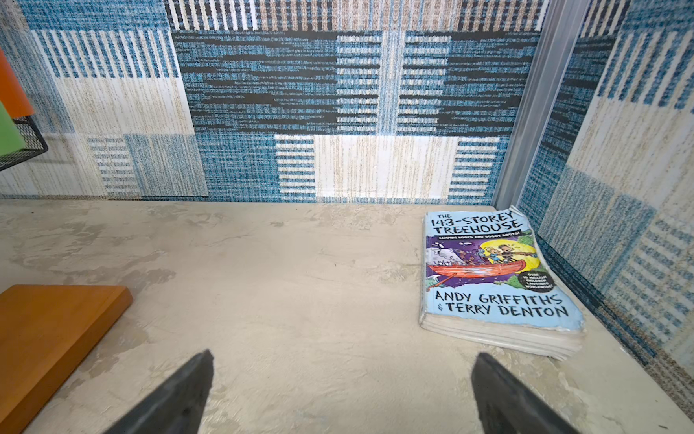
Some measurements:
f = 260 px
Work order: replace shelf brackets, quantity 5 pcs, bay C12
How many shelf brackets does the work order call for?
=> 5 pcs
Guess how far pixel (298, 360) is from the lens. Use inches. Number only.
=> 9.1
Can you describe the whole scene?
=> A paperback copy of The 143-Storey Treehouse lies on a pale, worn surface, near the corner of walls covered in a blue, white and black patterned material. An orange-brown slab sits on the left, with part of a black mesh object and some orange and green items above it. Two dark gripper fingers reach in from the bottom edge.
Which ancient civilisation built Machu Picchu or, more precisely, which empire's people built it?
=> Machu Picchu was built by the Inca.
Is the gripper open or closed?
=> The gripper is open, with its two dark fingers spread apart.
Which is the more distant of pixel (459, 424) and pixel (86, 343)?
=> pixel (86, 343)
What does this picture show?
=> It shows a gripper's view of a pale surface with a children's paperback on the right and an orange-brown slab on the left, backed by blue and white patterned walls.
